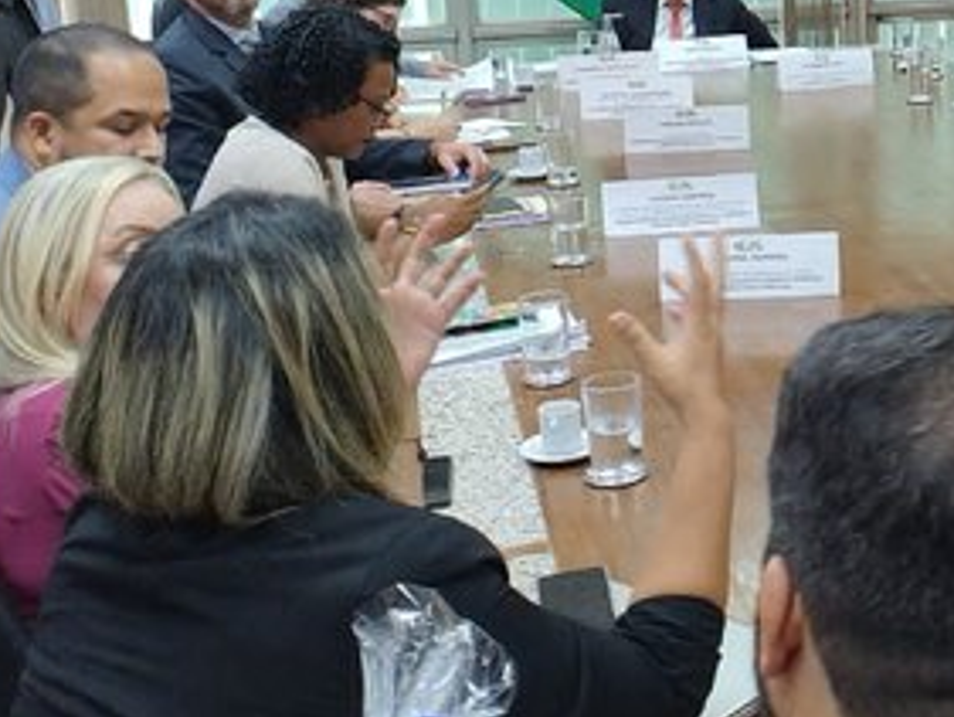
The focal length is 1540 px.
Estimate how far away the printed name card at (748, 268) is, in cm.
243.0
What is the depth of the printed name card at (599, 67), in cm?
460.5
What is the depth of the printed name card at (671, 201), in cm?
289.6
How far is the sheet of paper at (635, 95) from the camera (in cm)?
420.7
